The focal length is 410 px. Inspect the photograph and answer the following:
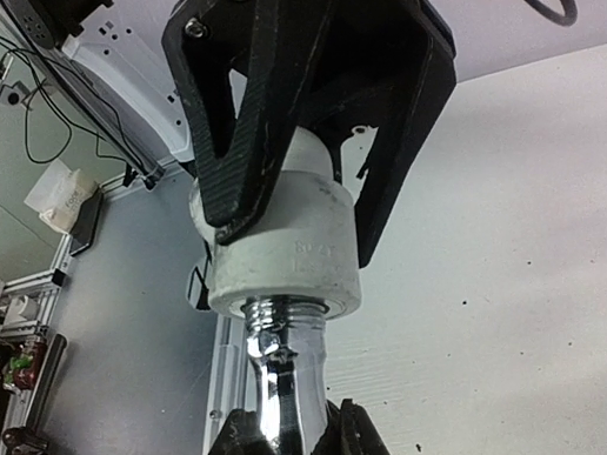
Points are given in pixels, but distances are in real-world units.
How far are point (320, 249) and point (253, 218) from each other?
0.016 meters

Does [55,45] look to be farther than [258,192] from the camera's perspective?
Yes

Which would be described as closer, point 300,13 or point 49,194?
point 300,13

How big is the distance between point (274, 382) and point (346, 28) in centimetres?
10.7

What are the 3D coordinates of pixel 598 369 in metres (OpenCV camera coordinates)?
(0.260, 0.126, 0.277)

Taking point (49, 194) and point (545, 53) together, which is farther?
point (49, 194)

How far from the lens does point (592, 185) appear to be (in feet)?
1.232

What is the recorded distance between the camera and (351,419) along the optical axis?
3.26 inches

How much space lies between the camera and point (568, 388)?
282mm

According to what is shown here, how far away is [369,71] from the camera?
5.23 inches

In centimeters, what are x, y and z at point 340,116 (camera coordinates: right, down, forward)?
(1.4, -4.1, 14.5)

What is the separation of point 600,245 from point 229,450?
0.414 metres

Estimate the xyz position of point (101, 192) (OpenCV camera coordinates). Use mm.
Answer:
(-452, -78, 831)

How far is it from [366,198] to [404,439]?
298mm

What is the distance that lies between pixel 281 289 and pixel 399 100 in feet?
0.244

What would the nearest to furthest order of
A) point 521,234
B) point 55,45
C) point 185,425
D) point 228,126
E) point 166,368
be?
point 228,126
point 55,45
point 521,234
point 185,425
point 166,368

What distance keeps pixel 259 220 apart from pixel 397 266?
1.206 feet

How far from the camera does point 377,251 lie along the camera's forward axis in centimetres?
46.0

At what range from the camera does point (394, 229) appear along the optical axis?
0.467m

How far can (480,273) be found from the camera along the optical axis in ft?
1.268

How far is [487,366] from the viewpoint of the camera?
331 millimetres

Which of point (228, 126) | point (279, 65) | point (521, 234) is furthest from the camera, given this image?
point (521, 234)

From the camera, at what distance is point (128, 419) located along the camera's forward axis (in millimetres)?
459
